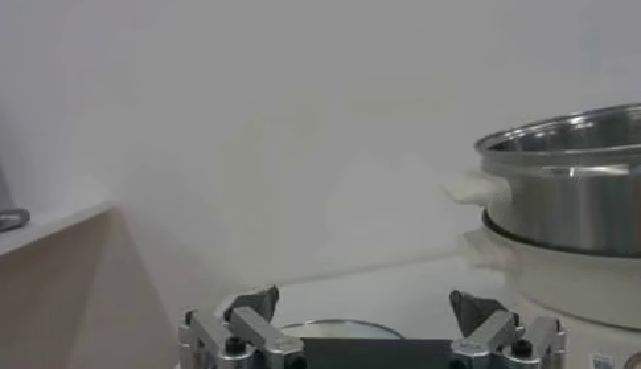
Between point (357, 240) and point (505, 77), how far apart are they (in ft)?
1.19

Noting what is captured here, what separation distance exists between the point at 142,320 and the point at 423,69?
70.0 centimetres

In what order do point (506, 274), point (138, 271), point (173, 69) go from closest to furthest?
point (506, 274), point (173, 69), point (138, 271)

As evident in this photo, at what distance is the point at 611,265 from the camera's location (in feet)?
0.92

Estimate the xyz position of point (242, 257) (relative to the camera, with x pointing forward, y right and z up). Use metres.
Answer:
(0.801, -0.140, -0.132)

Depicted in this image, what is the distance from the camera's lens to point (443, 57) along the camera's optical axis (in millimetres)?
687

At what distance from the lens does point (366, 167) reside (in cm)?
73.9

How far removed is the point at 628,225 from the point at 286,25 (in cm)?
59.0

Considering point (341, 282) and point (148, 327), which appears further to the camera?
point (148, 327)

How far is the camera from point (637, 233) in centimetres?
26.5

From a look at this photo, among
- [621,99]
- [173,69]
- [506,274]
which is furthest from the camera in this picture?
[173,69]

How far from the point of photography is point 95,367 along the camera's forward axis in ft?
2.94

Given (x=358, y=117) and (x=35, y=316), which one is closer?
(x=358, y=117)

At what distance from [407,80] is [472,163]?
0.575 feet

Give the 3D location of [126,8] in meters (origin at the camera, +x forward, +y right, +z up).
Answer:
(0.752, -0.325, 0.294)

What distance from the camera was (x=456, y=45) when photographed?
2.232 ft

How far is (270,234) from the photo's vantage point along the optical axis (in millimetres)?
785

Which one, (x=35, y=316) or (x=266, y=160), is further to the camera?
(x=35, y=316)

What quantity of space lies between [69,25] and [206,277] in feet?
1.63

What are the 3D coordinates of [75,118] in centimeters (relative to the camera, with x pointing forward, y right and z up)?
(80.0, -43.3, 11.7)

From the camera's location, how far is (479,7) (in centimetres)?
66.6

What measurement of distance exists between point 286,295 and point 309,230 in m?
0.12

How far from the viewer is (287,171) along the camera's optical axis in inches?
29.93
